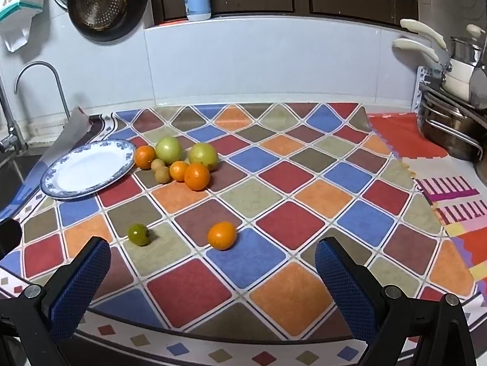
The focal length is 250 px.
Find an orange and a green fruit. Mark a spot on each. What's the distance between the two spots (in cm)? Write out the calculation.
Orange: at (221, 236), depth ≈ 27.4 cm
Green fruit: at (168, 149), depth ≈ 43.7 cm
Difference in the image plane ≈ 14.0 cm
Depth difference = 43.7 − 27.4 = 16.3 cm
Straight-line distance = √(difference in the image plane² + depth difference²) = √(14.0² + 16.3²) = 21.5 cm
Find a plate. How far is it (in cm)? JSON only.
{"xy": [93, 165], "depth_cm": 48.2}
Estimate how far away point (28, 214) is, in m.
0.359
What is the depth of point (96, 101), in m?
0.651
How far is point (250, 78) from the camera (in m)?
0.577
